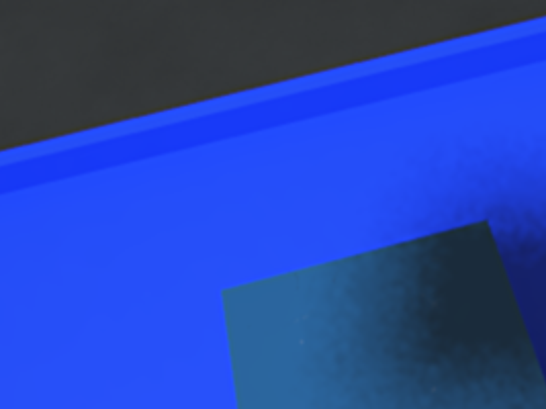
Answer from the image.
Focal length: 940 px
Q1. What is the depth value of point (426, 393)?
A1. About 0.137 meters

Q2. Determine whether point (401, 279) is positioned farther from the camera than point (193, 260).
A2. Nope

Q3. What's the depth to point (162, 215)?
A3. About 0.234 meters

Q4. Now find how far point (41, 164) is from point (426, 393).
A4. About 0.140 meters

Q5. the depth at point (41, 164)?
A5. About 0.245 meters

Q6. For this image, determine the depth of point (342, 228).
A6. About 0.218 meters

Q7. Please determine how far apart point (193, 260) and point (401, 279) are.
A7. About 0.082 meters

